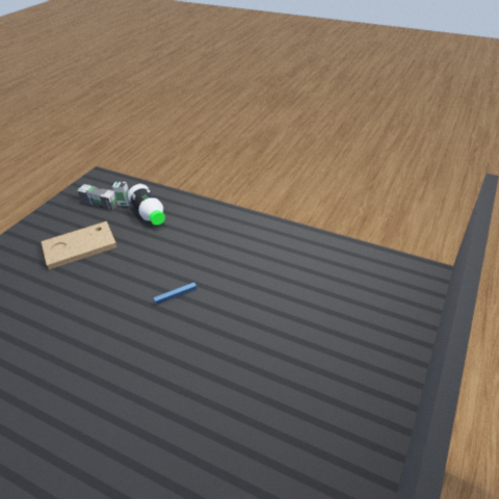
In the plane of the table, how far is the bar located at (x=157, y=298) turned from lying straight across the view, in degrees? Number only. 26
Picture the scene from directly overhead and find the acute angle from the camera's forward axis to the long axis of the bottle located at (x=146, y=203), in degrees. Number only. 30
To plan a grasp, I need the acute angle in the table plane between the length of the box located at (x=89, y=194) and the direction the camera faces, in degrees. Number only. 64
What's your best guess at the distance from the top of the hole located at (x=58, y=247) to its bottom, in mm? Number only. 5
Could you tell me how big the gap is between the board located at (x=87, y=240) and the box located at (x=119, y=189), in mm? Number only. 73
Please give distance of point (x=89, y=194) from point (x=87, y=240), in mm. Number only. 141
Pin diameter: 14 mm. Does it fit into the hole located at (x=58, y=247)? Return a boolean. True
